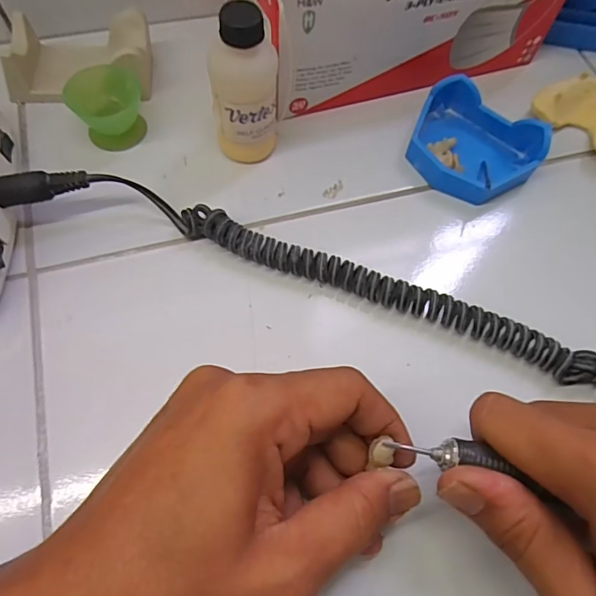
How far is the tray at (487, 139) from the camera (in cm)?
28.8
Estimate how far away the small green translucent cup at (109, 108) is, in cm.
28.5
